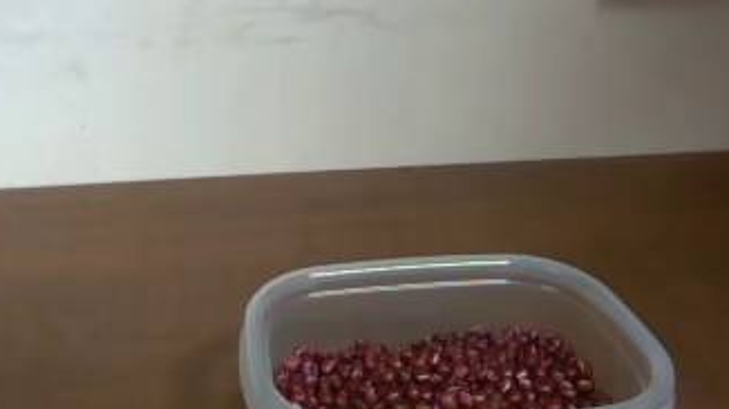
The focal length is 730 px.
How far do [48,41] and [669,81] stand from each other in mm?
513

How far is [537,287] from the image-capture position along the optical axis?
0.350 metres

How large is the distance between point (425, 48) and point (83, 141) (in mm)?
289

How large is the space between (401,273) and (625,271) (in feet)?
0.716

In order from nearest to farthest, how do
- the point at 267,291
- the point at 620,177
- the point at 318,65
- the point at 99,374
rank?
the point at 267,291 → the point at 99,374 → the point at 318,65 → the point at 620,177

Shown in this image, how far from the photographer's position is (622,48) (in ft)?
2.113

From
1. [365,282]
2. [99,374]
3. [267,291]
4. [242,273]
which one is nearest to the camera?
[267,291]

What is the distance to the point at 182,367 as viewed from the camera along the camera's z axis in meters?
0.382

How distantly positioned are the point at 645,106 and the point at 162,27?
413mm

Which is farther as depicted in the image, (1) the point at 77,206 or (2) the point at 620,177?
(2) the point at 620,177

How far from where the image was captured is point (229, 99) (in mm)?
590

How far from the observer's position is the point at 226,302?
1.445ft

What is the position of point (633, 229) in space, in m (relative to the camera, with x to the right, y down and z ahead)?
(0.191, 0.019, 0.560)

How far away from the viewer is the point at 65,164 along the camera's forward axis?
1.915 feet

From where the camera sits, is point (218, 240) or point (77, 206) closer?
point (218, 240)

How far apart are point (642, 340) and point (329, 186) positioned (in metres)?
0.339

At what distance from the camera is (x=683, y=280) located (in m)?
0.496

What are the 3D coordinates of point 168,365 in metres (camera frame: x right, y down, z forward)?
(-0.107, 0.088, 0.382)

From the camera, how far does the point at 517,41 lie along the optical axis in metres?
0.622

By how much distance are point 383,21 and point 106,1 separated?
215 millimetres

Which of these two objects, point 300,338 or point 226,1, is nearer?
point 300,338

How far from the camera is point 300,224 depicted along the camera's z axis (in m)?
0.540

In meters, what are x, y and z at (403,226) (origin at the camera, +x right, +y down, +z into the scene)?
(0.027, 0.017, 0.547)
